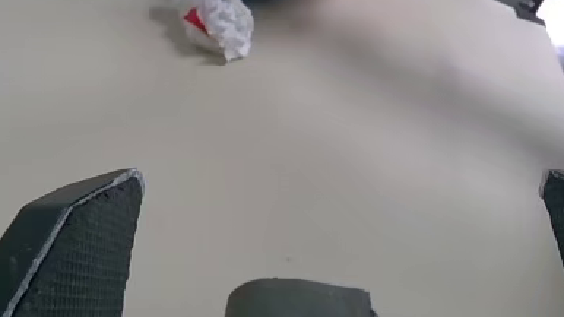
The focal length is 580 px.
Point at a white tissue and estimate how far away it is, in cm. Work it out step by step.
Location: (225, 19)
Opposite edges: (186, 30), (244, 7)
Apparent size = √((244 − 186)² + (30 − 7)²) = 62 px
Actual size ≈ 4.4 cm
Distance from the camera = focal length × actual size / apparent size = 580 × 4.4 / 62 = 41.2 cm
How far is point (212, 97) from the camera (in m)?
0.364
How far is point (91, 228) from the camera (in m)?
0.081
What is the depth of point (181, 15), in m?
0.417
